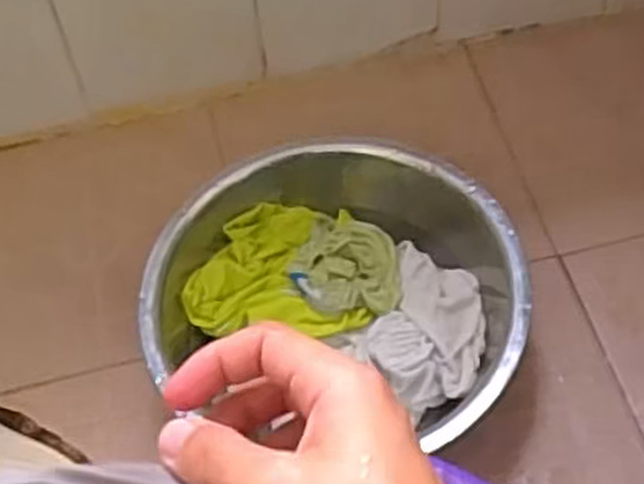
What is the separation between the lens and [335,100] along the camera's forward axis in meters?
1.007

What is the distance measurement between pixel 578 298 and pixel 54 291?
1.704 ft

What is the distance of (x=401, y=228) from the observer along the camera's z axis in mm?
901

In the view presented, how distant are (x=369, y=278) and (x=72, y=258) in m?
0.333

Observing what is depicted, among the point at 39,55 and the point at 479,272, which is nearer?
the point at 479,272

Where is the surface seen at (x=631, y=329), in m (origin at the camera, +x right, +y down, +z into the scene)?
(0.289, 0.081, 0.842)

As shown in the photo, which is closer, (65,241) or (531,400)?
(531,400)

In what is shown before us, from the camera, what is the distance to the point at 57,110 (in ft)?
3.253

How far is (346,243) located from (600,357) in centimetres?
25.5

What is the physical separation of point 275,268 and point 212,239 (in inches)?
3.05

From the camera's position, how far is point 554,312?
2.796ft

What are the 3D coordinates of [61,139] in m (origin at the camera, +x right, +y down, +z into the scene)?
(-0.294, -0.116, 1.012)

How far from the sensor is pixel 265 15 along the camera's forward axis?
955mm

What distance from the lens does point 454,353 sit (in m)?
0.756

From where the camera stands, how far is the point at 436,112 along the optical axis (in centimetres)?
99.1

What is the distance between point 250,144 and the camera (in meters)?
0.993

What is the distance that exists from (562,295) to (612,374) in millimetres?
90

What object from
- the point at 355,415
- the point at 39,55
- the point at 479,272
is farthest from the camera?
the point at 39,55

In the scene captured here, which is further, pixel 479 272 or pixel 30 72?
pixel 30 72

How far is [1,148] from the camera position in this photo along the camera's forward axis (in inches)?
39.78

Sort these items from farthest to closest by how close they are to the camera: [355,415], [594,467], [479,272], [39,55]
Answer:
[39,55] → [479,272] → [594,467] → [355,415]

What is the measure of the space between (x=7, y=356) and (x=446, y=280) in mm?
429

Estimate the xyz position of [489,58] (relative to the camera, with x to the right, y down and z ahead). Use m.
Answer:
(0.192, -0.209, 1.030)
